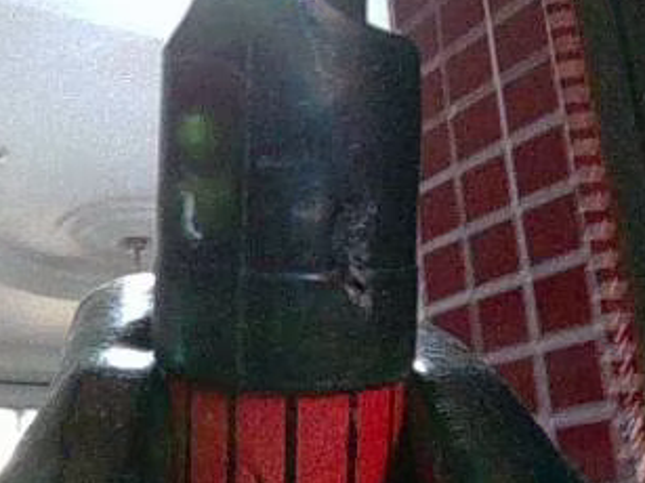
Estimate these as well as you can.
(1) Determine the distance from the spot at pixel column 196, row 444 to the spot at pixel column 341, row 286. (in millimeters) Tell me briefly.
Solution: Estimated: 18 mm.
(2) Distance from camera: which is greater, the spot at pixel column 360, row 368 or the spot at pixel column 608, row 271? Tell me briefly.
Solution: It would be the spot at pixel column 608, row 271.
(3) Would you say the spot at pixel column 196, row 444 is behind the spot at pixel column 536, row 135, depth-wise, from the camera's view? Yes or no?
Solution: no
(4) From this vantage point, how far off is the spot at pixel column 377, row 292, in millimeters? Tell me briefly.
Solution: I'd estimate 69 mm.
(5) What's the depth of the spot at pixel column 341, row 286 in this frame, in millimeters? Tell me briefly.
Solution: Maybe 68 mm.
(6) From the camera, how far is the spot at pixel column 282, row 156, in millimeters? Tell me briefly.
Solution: I'd estimate 67 mm.
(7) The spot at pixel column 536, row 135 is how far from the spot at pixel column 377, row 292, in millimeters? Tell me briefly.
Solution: My estimate is 596 mm.
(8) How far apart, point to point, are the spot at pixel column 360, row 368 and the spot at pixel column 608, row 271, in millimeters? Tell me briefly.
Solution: About 553 mm, straight-line.
